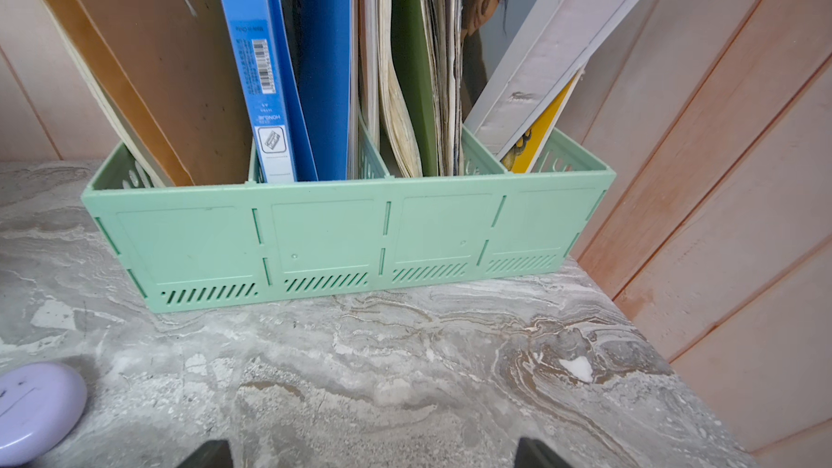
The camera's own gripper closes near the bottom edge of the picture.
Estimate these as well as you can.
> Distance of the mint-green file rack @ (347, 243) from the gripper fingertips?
13.5 cm.
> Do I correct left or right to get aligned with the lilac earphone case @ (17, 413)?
Left.
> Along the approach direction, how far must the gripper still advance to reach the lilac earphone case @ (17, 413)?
4.7 cm.
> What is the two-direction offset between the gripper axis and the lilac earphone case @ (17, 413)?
Left 18.0 cm, down 3.9 cm.
